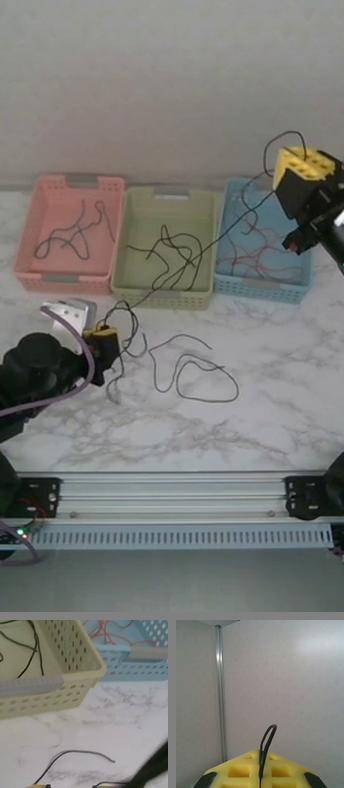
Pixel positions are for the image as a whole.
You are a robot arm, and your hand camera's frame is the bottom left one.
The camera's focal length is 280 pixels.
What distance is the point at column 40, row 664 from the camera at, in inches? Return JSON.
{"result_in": 16.8}

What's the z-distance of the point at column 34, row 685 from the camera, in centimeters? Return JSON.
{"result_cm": 29.1}

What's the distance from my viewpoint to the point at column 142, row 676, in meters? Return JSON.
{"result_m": 0.479}

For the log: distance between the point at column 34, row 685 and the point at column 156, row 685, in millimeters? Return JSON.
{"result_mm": 278}

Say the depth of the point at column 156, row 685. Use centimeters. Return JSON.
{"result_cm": 50.3}

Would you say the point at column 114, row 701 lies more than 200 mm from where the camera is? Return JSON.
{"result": true}

